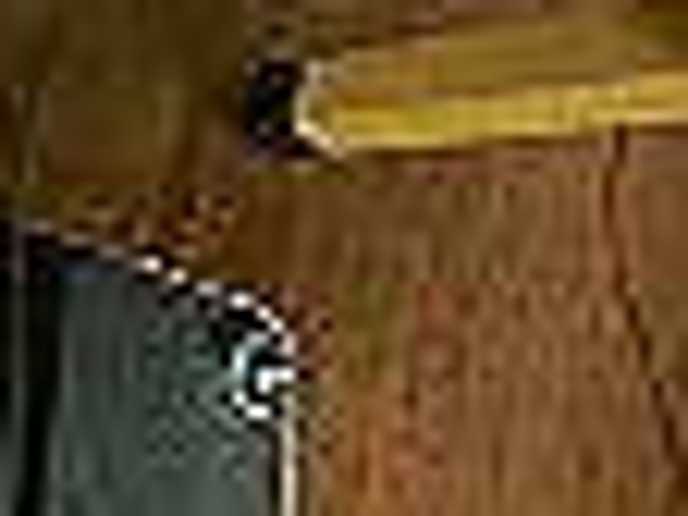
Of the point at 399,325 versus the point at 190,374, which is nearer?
the point at 190,374

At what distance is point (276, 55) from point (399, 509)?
0.589 metres

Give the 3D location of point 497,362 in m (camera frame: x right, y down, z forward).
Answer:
(0.199, 0.140, 1.625)

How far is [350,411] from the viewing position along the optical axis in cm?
137.4

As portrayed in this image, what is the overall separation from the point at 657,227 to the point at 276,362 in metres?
1.313

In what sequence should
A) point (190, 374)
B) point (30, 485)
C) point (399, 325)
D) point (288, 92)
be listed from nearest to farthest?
point (30, 485)
point (190, 374)
point (288, 92)
point (399, 325)

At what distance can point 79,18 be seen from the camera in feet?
3.420

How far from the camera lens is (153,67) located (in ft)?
3.670

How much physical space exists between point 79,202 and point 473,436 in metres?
0.734

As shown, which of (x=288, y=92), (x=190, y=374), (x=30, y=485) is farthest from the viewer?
(x=288, y=92)

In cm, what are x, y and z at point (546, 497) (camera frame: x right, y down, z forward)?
(27.6, 34.0, 173.1)

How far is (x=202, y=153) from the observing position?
1175 mm

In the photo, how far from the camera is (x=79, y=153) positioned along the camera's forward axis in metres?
1.046

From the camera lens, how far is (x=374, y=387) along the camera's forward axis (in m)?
1.412

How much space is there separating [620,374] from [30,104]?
1195mm

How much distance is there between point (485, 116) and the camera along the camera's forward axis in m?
1.060

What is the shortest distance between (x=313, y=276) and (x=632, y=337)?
31.14 inches

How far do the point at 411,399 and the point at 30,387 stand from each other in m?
0.839

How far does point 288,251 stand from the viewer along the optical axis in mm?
1287

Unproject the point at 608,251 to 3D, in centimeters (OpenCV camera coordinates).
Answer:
(39.8, -1.4, 188.0)

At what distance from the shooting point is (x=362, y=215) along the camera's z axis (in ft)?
4.565

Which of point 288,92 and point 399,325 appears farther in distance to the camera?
point 399,325
